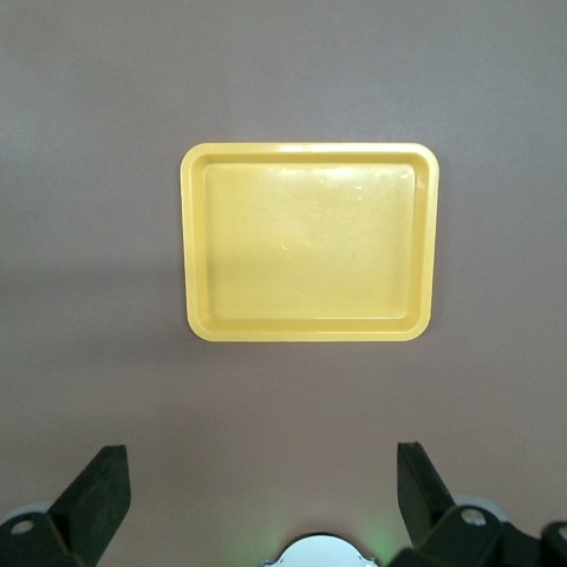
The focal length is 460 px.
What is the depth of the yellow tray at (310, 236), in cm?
61.3
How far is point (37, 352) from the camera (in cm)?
67.0
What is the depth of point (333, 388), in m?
0.675
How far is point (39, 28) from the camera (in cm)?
57.8
